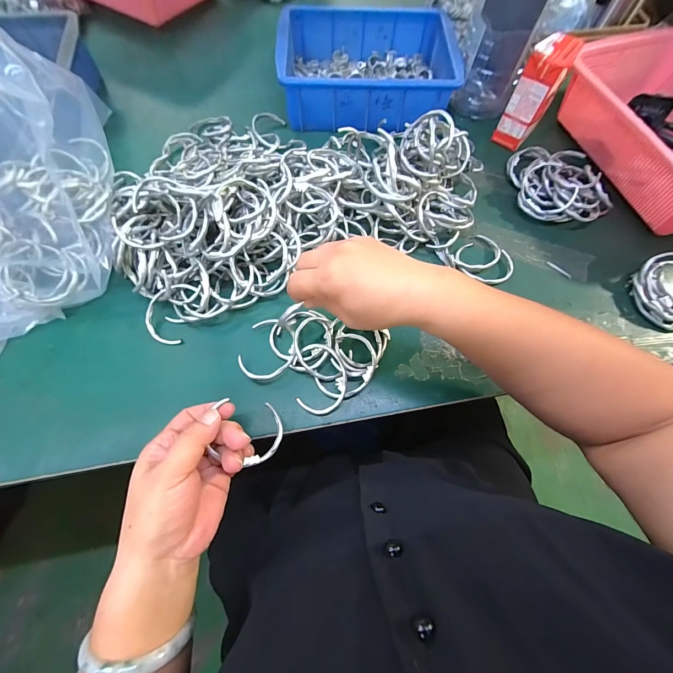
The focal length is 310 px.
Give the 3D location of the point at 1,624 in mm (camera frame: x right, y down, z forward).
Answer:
(-831, 715, 783)

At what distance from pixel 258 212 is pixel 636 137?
18.01 inches

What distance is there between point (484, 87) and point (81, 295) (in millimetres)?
586

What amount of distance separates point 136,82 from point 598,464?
29.91 inches

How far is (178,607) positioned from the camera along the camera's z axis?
21.6 centimetres

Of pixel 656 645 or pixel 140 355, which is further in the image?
pixel 140 355

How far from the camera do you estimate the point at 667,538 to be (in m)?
0.187

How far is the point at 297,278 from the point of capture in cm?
24.6

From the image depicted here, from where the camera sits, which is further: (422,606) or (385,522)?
(385,522)

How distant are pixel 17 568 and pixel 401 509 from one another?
3.811ft

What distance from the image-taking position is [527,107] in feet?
1.327

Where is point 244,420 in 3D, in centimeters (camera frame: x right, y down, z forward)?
(-8.9, 8.1, 30.4)

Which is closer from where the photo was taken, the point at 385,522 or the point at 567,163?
the point at 385,522

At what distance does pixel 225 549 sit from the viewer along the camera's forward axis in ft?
1.155

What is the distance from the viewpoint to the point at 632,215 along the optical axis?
408 millimetres

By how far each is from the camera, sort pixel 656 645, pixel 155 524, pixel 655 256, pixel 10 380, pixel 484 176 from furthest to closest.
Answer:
pixel 484 176 → pixel 655 256 → pixel 10 380 → pixel 155 524 → pixel 656 645

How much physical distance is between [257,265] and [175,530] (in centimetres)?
25.6

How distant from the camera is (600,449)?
245 mm

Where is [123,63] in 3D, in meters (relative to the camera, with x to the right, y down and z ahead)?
(-0.342, -0.438, 0.504)

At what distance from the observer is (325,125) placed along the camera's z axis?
1.486ft

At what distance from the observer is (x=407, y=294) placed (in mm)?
227

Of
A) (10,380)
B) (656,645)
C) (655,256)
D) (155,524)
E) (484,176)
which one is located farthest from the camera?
(484,176)

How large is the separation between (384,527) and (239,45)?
0.729 m
